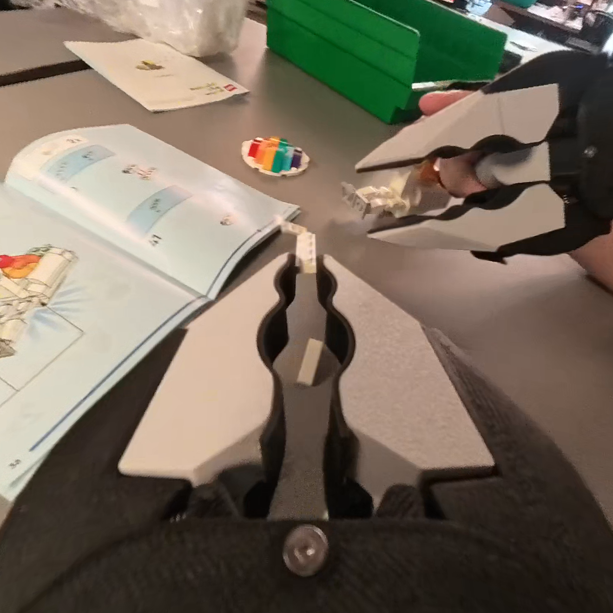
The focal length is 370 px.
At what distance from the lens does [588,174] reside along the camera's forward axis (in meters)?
0.183

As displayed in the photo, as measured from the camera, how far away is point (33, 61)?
14.99 inches

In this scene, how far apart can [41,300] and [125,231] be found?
6.8 cm

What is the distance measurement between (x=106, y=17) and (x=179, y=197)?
411mm

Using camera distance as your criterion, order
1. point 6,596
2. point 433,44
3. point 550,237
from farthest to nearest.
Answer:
point 433,44 → point 550,237 → point 6,596

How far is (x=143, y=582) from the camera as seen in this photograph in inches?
1.90

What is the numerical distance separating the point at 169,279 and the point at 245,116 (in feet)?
0.844

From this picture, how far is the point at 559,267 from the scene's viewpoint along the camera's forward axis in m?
0.336

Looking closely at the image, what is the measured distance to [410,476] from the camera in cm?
6.5

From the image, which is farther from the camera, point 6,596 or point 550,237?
point 550,237

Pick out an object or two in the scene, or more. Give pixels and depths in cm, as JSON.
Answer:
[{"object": "grey table", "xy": [466, 332], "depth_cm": 25.7}, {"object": "open instruction booklet", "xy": [56, 260], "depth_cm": 20.7}, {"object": "small white studded plate", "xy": [306, 250], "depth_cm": 14.7}, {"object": "green bin", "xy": [370, 42], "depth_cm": 43.0}, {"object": "white Lego assembly", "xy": [378, 196], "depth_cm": 31.9}]

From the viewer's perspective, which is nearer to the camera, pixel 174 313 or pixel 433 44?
pixel 174 313

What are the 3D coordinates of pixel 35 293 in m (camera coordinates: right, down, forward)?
(-0.140, -0.007, 0.193)

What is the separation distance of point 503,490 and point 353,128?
0.450 m

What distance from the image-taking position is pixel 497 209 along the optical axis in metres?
0.180

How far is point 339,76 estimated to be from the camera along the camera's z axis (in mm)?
488

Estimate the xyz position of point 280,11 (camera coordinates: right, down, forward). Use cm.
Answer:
(-3.7, -41.5, 51.2)

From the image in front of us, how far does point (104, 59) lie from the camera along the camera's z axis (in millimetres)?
416
